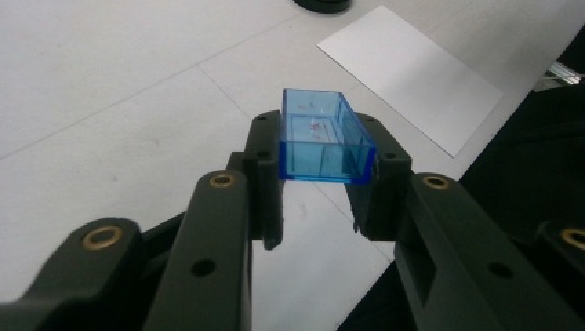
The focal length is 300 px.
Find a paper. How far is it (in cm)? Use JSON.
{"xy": [435, 91], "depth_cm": 26.2}
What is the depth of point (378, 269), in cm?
18.0
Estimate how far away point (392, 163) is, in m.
0.09
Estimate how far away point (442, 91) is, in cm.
26.4
